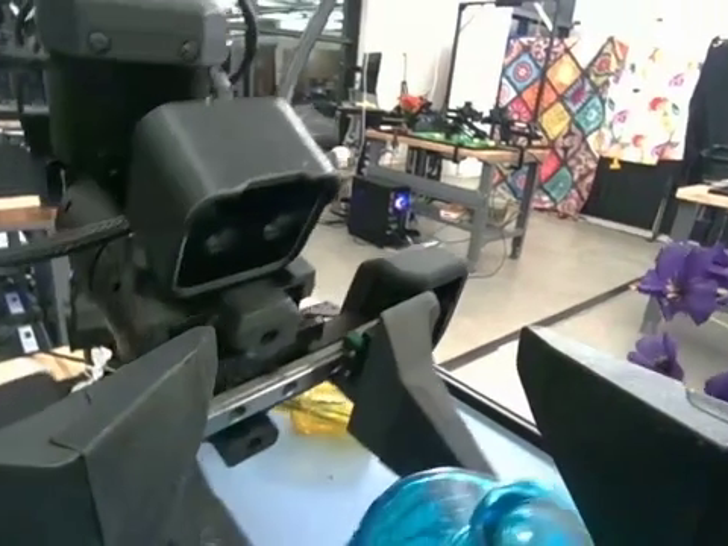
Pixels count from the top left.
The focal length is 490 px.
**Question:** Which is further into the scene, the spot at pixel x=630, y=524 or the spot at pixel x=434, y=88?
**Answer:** spot at pixel x=434, y=88

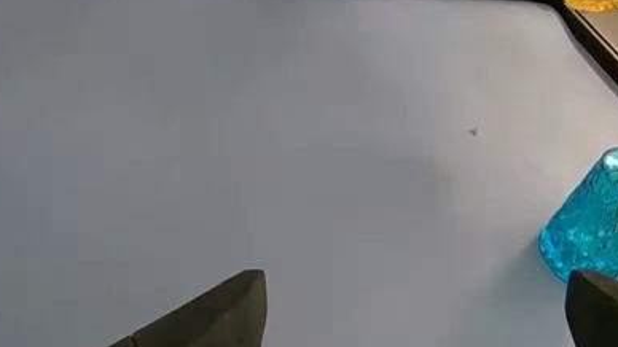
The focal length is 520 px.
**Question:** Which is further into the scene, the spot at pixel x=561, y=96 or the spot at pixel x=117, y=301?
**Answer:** spot at pixel x=561, y=96

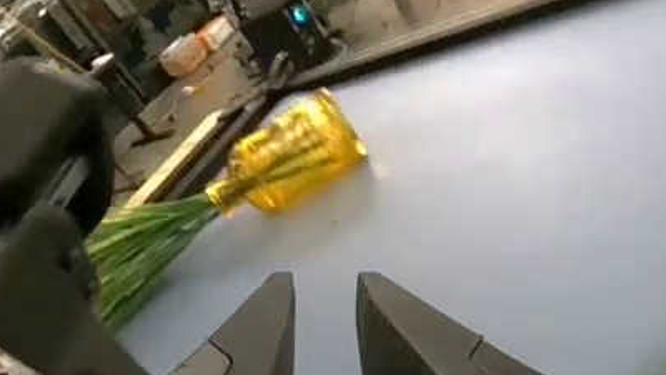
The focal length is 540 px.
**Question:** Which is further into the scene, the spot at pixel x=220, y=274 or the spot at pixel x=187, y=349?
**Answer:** spot at pixel x=220, y=274

